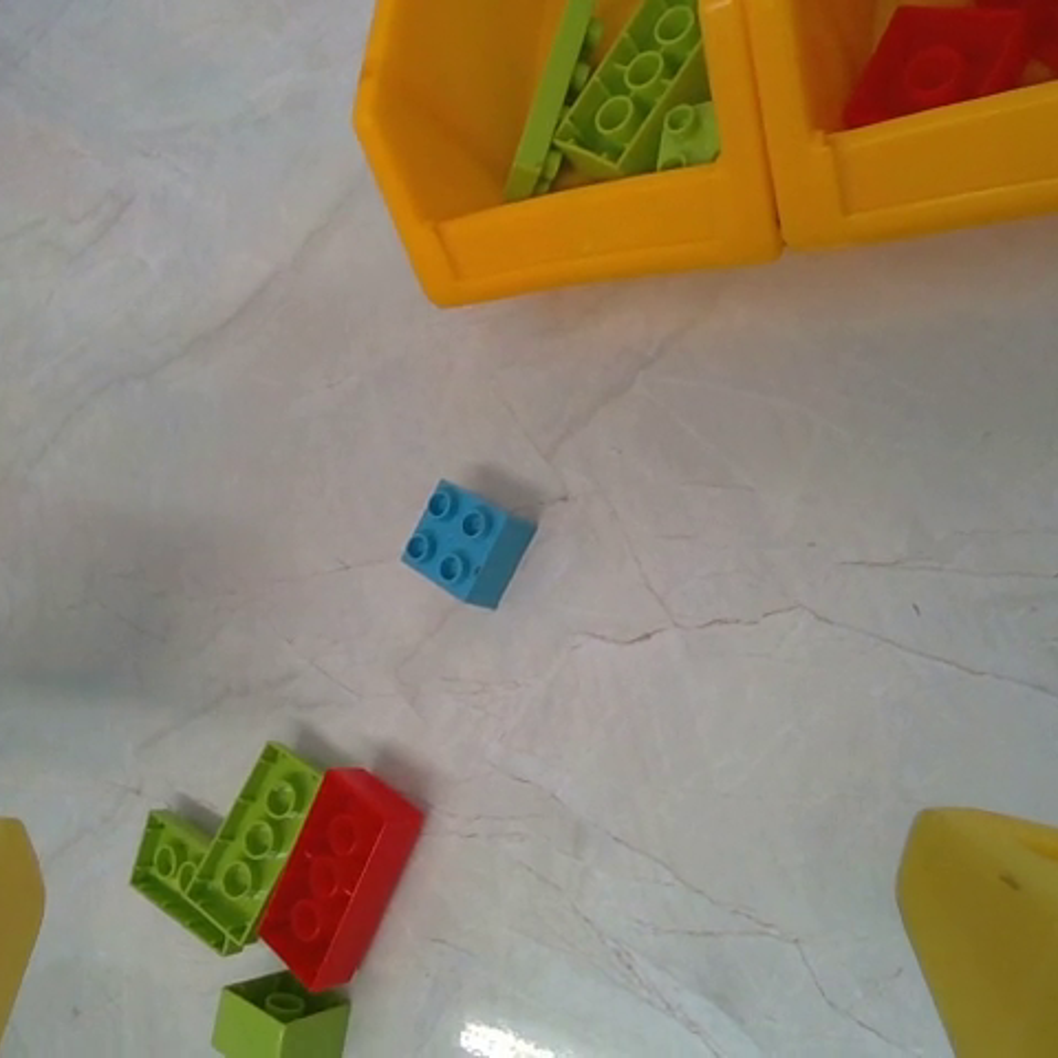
(1) teleop here, will the light blue lego fit between the pads at 20 mm open? Return a boolean.
Solution: False
(2) What is the real-world size of the small green brick near column 250, row 849 at its longest? Reply in plain English.
Solution: Around 65 mm, longest side.
(3) Report the depth value at the light blue lego. Reply in plain English.
Solution: Roughly 283 mm from the viewpoint.
